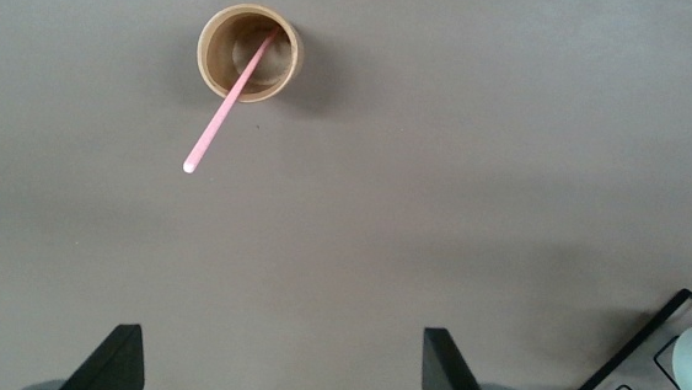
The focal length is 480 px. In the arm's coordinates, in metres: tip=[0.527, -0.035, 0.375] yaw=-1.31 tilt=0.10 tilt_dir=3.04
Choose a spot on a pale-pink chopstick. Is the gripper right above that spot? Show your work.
Pale-pink chopstick: pixel (208, 135)
Spot straight below the gripper: (317, 149)
Error right in the image ~ -0.075 m
Error up in the image ~ 0.043 m
Image right, in the arm's axes = (cos(yaw), sin(yaw)) = (cos(-1.31), sin(-1.31)) = (0.258, -0.966)
Image up, in the arm's axes = (-sin(yaw), cos(yaw)) = (0.966, 0.258)
Move = error right * image right + error up * image up = -0.075 * (0.258, -0.966) + 0.043 * (0.966, 0.258) = (0.022, 0.084) m
New position = tip + move = (0.527, -0.035) + (0.022, 0.084) = (0.549, 0.049) m
Length of the move = sqrt(0.022**2 + 0.084**2) = 0.087 m
Lined up (within 0.02 m)? 0.087 >= 0.02, so no
